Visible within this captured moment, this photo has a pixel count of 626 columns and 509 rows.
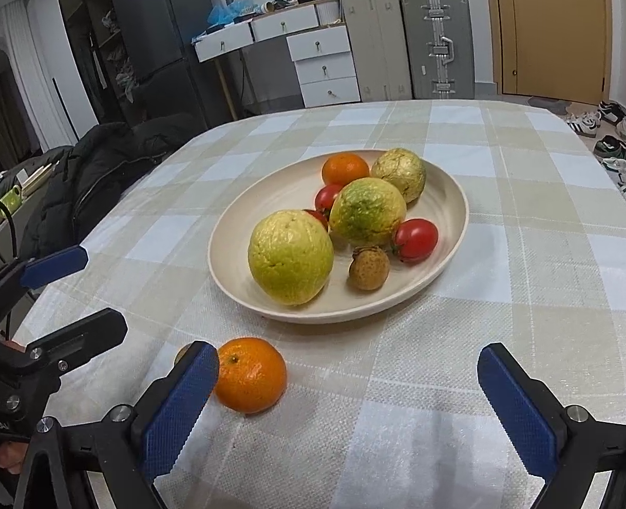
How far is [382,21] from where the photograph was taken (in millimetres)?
1526

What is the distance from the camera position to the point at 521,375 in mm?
74

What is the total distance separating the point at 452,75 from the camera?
64.14 inches

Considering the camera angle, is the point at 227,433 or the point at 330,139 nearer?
the point at 227,433

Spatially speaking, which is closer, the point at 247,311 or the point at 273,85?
the point at 247,311

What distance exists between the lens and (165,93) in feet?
7.62

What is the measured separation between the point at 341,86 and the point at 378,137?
1828 millimetres

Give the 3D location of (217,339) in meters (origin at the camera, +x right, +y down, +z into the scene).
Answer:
(-0.064, 0.056, 0.199)

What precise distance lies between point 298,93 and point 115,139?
2.18 m

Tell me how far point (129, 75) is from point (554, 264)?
134.12 inches

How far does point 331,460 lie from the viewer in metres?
0.12

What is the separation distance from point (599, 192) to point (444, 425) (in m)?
0.27

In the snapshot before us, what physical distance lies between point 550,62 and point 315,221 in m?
3.28

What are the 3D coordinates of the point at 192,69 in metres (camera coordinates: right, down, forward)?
(-1.017, -1.486, 2.114)

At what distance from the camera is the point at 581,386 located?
10.7 centimetres

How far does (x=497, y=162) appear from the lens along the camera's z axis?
273 millimetres

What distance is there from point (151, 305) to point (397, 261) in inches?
8.02

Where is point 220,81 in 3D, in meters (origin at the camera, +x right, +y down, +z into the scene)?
(-0.853, -1.507, 2.393)

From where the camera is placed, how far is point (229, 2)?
6.929 ft

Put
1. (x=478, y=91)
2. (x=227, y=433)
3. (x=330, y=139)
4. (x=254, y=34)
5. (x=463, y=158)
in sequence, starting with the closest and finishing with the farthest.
(x=227, y=433) < (x=463, y=158) < (x=330, y=139) < (x=254, y=34) < (x=478, y=91)

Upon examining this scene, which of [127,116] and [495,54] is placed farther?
[127,116]

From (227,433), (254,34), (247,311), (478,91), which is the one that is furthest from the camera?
(478,91)

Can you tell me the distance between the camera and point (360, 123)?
1.399 feet
